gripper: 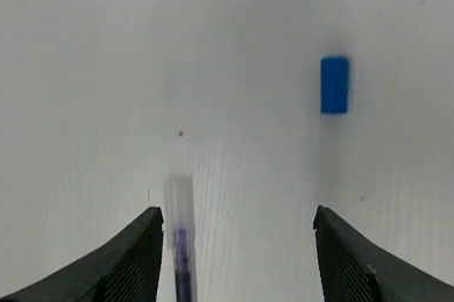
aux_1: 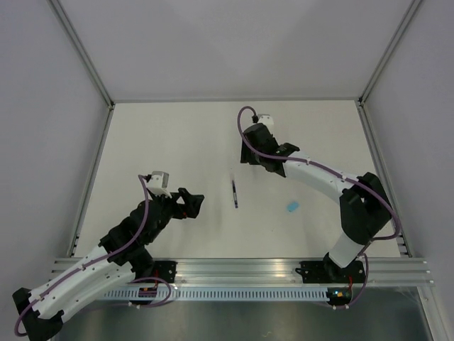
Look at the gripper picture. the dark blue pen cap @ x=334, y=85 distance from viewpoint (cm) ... 24.8
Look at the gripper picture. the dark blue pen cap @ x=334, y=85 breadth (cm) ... 1.6
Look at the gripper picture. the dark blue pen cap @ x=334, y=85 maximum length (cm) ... 3.2
